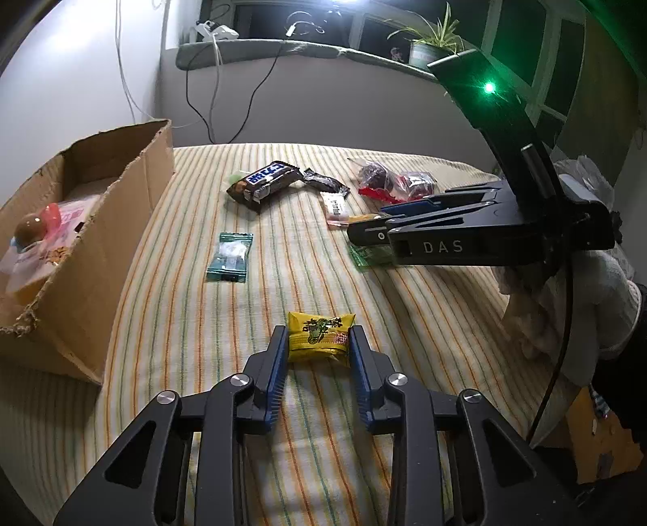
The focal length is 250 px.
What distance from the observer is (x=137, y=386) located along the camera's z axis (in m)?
0.088

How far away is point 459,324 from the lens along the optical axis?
0.148 metres

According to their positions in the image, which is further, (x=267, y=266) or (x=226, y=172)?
(x=226, y=172)

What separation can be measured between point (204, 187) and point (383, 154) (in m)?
0.275

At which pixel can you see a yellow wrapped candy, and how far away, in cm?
(320, 340), 11.3 cm

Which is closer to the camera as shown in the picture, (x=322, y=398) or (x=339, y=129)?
(x=322, y=398)

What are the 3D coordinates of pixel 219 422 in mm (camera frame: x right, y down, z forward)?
(-28, 44, 56)

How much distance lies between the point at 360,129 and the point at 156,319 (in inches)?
27.55

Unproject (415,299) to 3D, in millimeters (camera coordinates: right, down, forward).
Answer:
(66, 22, 158)

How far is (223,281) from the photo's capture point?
144 millimetres

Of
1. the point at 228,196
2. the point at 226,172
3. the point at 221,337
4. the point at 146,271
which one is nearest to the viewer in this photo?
the point at 221,337

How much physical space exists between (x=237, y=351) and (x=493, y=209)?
145 millimetres

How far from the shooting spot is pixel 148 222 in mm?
173

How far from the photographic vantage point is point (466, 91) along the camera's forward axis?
0.238ft

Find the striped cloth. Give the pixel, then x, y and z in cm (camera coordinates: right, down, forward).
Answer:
[404,324], at (5.3, 3.5, 14.3)

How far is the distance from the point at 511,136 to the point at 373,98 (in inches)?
25.35

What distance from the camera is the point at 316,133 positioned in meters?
0.624

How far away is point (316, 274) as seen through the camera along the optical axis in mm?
161

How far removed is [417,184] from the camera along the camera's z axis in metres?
0.228
